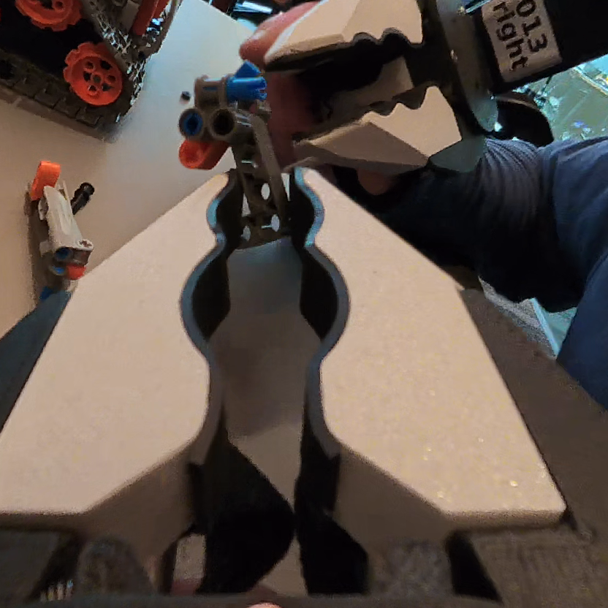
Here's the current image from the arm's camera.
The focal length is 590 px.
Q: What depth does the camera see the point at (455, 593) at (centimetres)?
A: 6.6 cm
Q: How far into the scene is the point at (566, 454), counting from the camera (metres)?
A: 0.074 m
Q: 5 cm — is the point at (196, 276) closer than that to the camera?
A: no
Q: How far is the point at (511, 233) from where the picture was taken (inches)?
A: 17.2 in
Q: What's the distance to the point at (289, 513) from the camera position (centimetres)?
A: 22.2 cm
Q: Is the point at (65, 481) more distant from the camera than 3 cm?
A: yes
